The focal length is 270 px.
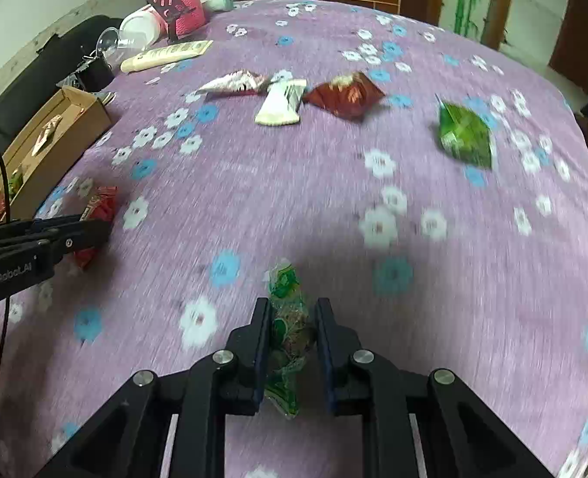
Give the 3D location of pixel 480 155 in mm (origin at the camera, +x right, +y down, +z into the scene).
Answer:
(128, -57, 144)

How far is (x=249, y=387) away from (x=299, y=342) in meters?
0.038

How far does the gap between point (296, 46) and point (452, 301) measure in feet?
1.010

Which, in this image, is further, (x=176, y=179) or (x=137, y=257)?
(x=176, y=179)

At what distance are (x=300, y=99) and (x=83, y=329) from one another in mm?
236

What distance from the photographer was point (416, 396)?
62 millimetres

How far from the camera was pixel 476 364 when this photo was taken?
0.102 meters

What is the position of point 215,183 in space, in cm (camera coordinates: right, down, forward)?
(-5.2, -3.7, 16.9)

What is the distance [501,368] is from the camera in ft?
0.320

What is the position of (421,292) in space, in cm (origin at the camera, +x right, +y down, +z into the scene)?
(6.6, 2.8, 12.6)

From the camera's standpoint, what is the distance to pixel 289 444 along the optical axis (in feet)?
0.316

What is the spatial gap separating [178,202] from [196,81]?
169 mm

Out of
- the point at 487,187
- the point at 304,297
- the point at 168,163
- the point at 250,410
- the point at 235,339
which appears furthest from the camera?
the point at 168,163

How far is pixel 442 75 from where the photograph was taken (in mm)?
219

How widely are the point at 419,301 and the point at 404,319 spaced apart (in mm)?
13

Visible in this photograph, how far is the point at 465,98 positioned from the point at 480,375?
0.243 m

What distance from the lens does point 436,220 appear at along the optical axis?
0.471ft

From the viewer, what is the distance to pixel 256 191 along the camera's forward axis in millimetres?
163

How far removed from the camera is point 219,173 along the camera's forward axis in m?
0.173

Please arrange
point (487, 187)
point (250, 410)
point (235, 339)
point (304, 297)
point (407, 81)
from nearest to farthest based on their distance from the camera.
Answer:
point (250, 410)
point (235, 339)
point (304, 297)
point (487, 187)
point (407, 81)

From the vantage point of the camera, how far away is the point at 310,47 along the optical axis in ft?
0.839

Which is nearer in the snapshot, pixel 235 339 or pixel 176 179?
pixel 235 339

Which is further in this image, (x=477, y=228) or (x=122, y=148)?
(x=122, y=148)
